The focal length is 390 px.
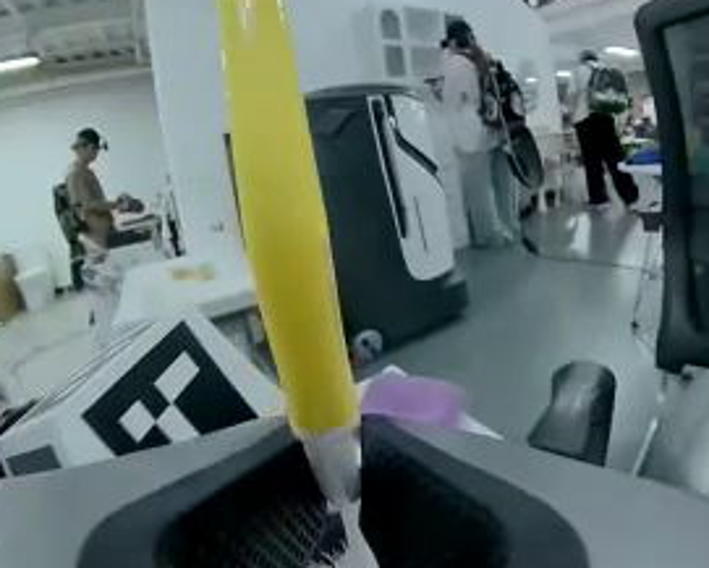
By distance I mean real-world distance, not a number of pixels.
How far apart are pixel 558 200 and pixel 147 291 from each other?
3.627 meters

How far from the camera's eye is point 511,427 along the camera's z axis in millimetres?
1089

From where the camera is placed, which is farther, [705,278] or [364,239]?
[364,239]

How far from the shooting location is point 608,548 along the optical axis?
5.3 centimetres

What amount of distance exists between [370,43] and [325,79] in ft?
1.787

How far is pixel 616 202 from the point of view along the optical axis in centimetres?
317.9

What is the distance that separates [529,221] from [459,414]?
10.227 ft

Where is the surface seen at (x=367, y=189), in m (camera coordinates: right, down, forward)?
(0.048, -0.341, 1.401)

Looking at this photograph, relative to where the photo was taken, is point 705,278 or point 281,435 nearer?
point 281,435

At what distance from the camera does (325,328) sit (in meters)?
0.082

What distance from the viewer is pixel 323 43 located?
215.9 centimetres

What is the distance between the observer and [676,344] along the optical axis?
0.554 meters

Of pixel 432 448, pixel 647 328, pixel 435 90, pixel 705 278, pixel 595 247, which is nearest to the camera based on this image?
pixel 432 448

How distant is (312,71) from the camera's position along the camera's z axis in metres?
2.125

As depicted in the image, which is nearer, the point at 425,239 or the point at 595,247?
the point at 425,239

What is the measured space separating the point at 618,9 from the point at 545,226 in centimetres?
340.2

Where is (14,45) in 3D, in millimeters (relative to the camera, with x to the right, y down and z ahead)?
(-3109, -2017, 2474)

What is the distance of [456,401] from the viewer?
47.6cm

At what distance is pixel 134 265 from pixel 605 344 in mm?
2057

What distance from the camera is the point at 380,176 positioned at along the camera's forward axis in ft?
4.628

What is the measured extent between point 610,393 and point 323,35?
253.8 cm

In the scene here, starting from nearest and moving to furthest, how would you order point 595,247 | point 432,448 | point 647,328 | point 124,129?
point 432,448 < point 647,328 < point 595,247 < point 124,129

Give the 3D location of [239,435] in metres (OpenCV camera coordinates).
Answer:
(-0.028, 0.037, 0.093)
